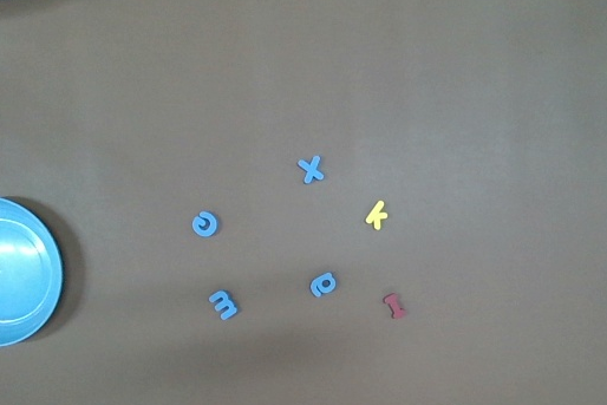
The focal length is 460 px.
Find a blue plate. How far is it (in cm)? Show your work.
Location: (7, 260)
Endpoints: (8, 200), (8, 345)
Apparent span = 345 − 200 = 145 px
Physical span ≈ 19.3 cm
Distance from the camera = focal length × physical span ÷ apparent span = 460 × 19.3 ÷ 145 = 61.2 cm
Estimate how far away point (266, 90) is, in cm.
58.5
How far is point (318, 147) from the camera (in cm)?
58.7
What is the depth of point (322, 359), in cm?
60.6
